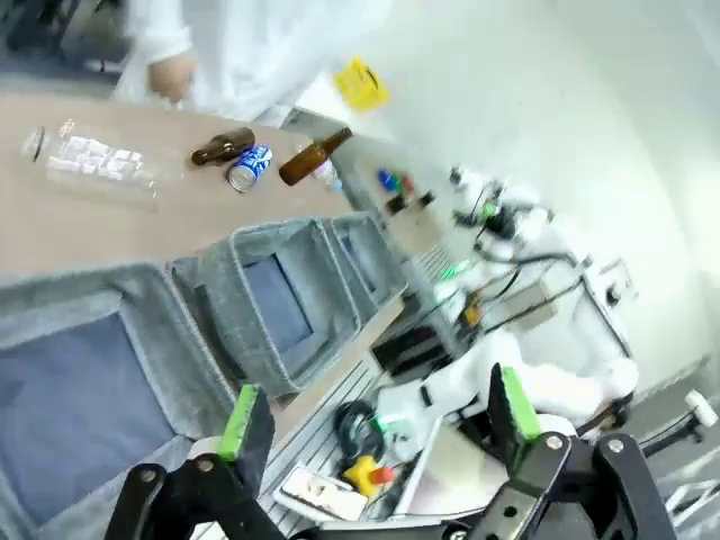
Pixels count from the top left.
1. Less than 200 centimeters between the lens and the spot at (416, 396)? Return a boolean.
True
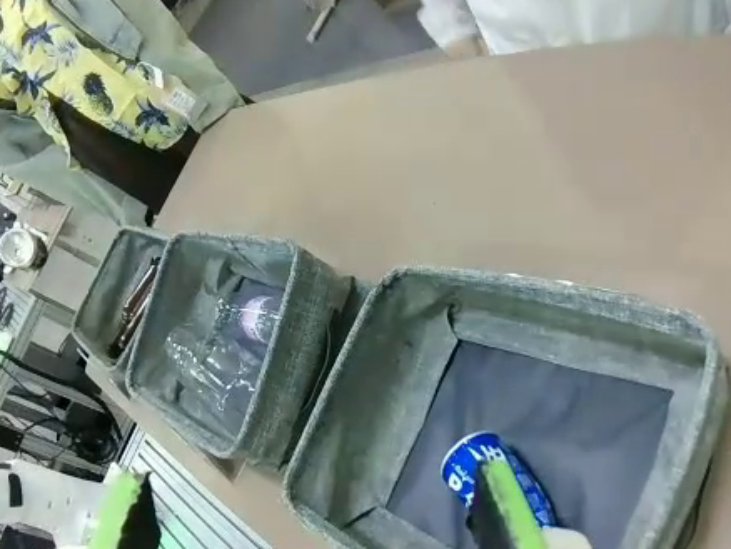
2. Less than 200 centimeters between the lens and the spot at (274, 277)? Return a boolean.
True
